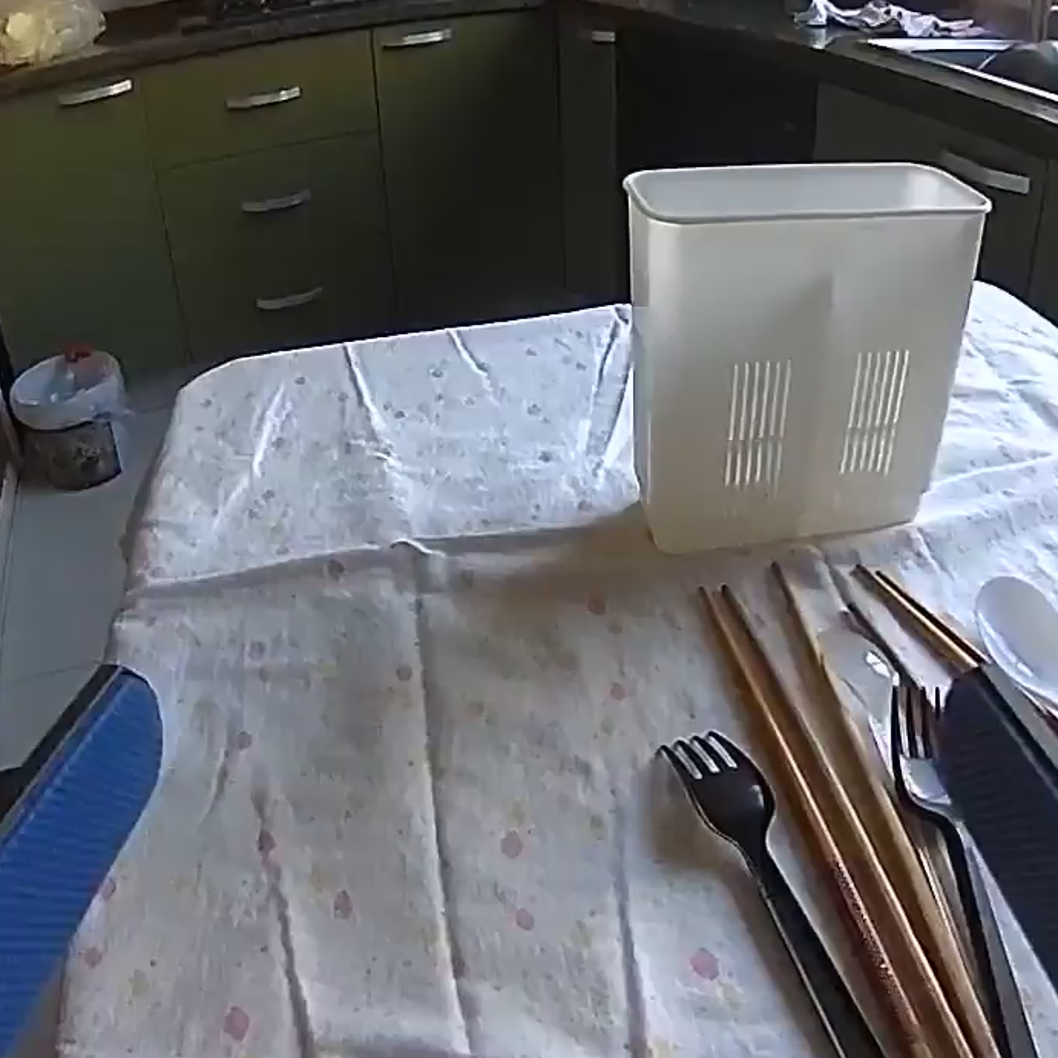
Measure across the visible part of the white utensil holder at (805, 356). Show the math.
Real size ≈ 16.7 cm
Opposite edges: (805, 165), (816, 540)
Apparent size = √((816 - 805)² + (540 - 165)²) = 375 px
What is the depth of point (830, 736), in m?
0.322
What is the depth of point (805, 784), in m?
0.298
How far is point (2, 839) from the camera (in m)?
0.073
